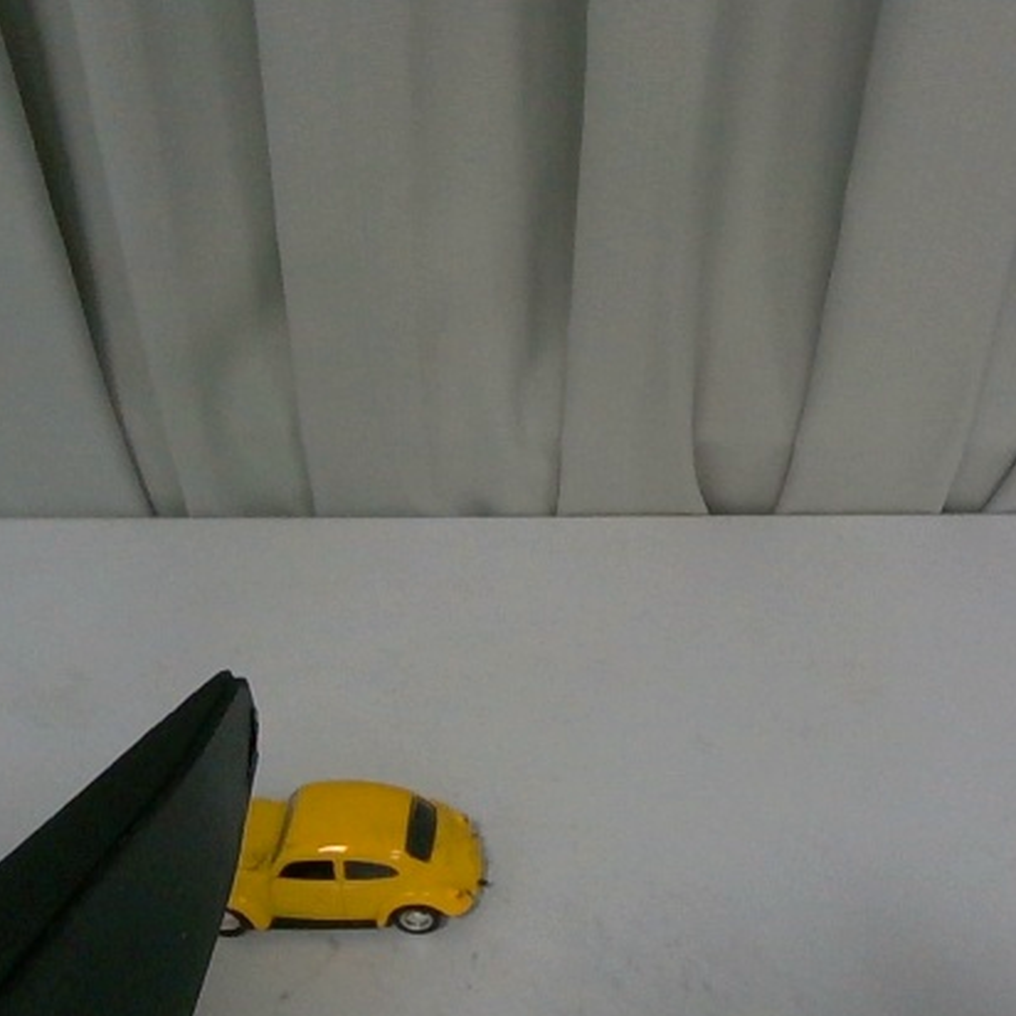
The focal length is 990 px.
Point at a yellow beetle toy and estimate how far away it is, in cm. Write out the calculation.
Pixel: (356, 847)
Endpoints: (352, 782), (354, 925)
Size in pixels = √((354 − 352)² + (925 − 782)²) = 143 px
Real size ≈ 4.9 cm
Depth = focal length × real size / size in pixels = 990 × 4.9 / 143 = 33.9 cm
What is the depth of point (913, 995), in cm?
34.2
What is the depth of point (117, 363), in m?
0.536
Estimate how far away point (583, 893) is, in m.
0.377
